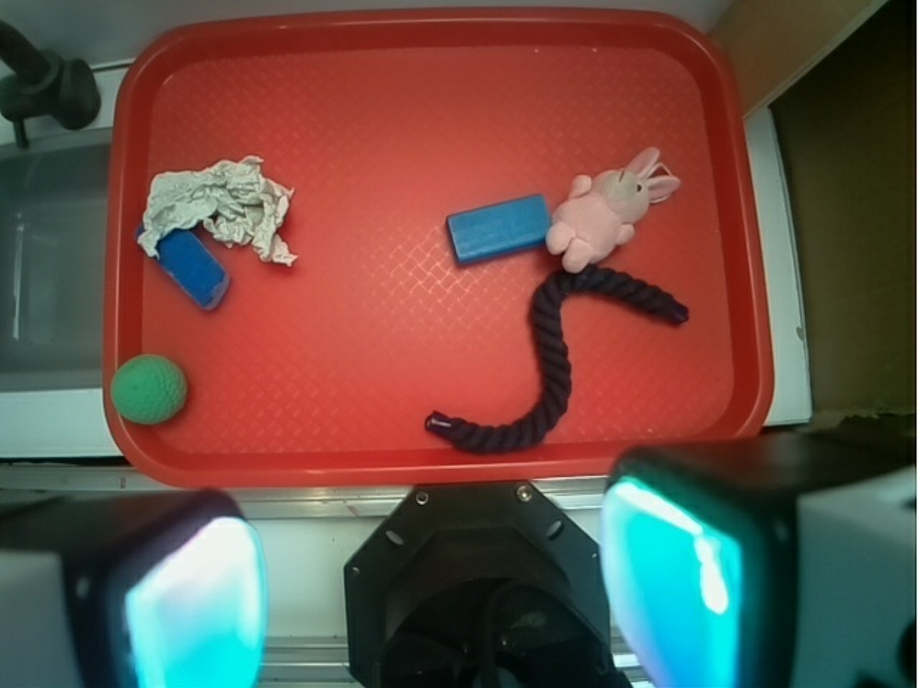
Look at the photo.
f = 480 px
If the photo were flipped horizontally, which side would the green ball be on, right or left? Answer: right
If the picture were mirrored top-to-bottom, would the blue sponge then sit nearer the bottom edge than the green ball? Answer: yes
